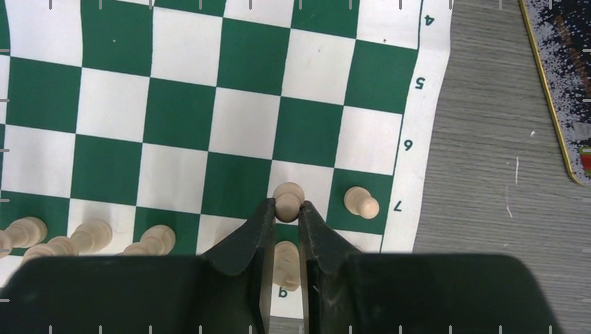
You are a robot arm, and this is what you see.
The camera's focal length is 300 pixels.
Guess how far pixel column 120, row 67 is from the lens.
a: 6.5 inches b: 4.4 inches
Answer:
a
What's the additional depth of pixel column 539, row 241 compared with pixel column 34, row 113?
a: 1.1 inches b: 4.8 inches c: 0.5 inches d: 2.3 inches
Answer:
a
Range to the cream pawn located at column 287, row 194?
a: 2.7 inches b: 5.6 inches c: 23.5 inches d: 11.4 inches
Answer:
b
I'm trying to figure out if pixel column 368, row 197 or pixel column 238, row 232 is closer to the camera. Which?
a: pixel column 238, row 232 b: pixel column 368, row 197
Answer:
a
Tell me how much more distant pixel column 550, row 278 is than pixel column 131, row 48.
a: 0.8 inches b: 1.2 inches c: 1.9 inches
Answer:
b
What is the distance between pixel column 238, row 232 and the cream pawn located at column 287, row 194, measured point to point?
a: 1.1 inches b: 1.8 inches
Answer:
b
